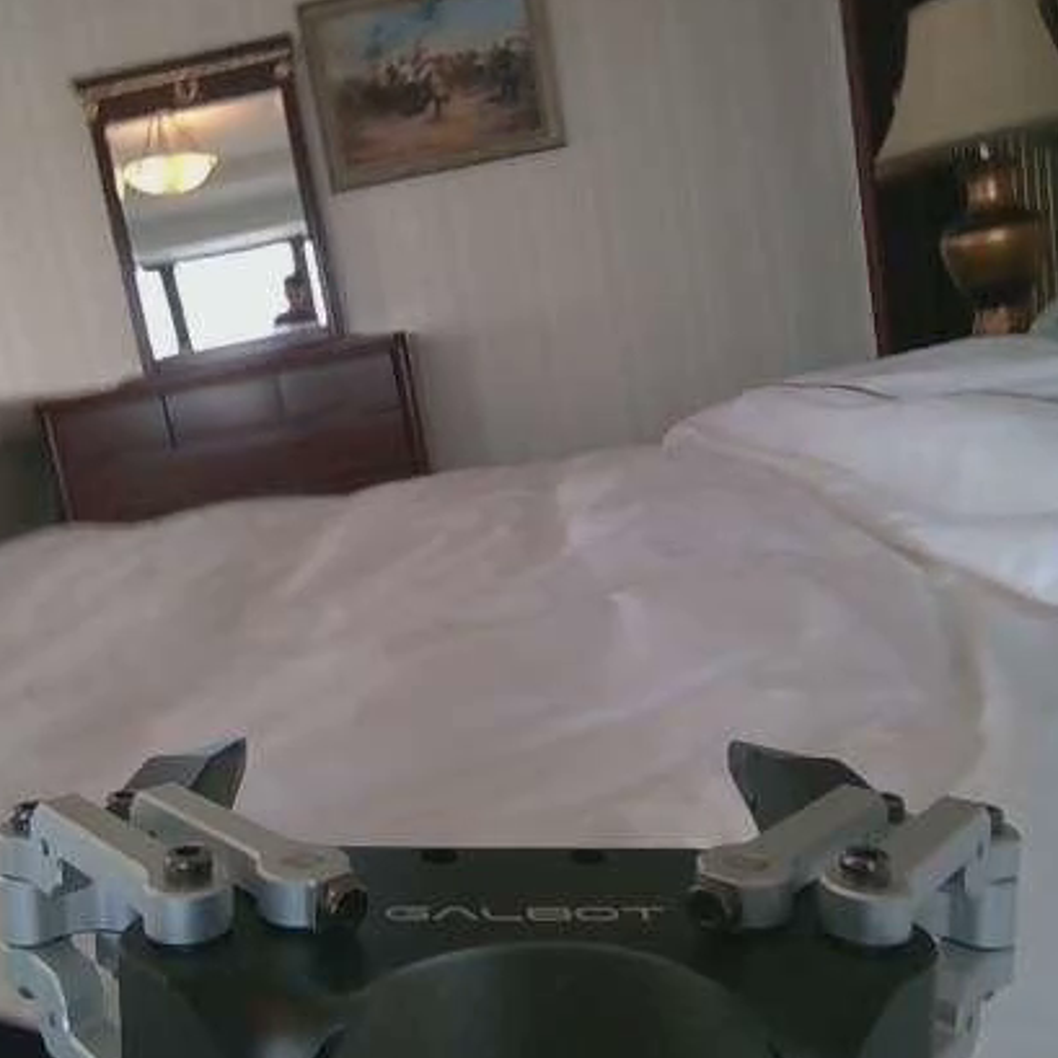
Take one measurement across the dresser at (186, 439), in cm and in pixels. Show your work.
Actual size ≈ 113.4 cm
Edge pixels: (53, 462), (415, 400)
Size in pixels = √((415 − 53)² + (462 − 400)²) = 367 px
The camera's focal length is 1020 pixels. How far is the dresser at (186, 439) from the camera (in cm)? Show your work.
Distance = focal length × actual size / size in pixels = 1020 × 113.4 / 367 = 315.2 cm
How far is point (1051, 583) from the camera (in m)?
0.582
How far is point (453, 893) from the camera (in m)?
0.130
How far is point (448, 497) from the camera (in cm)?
130.9
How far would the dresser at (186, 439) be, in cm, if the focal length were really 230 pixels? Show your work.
Distance = focal length × actual size / size in pixels = 230 × 113.4 / 367 = 71.1 cm
